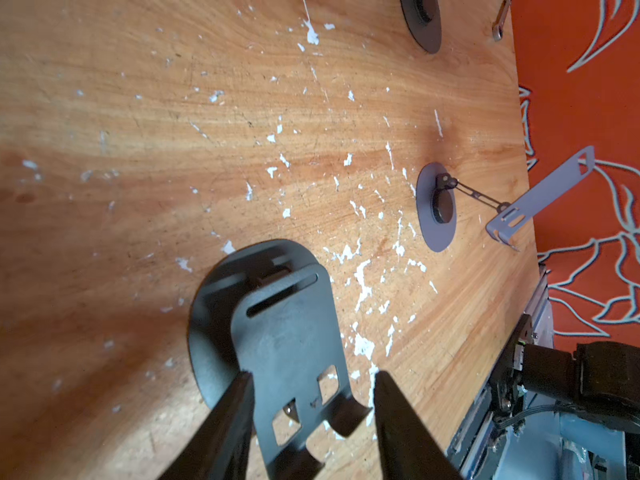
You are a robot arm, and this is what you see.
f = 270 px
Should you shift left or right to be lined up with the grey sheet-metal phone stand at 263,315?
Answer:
Left
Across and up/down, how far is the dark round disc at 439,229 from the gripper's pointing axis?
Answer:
Right 129 mm and down 32 mm
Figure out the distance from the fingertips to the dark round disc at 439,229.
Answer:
225 mm
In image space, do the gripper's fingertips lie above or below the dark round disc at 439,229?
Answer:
Below
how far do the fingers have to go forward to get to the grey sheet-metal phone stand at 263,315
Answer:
26 mm
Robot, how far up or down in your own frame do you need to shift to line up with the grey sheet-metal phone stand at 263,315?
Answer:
Up 6 mm
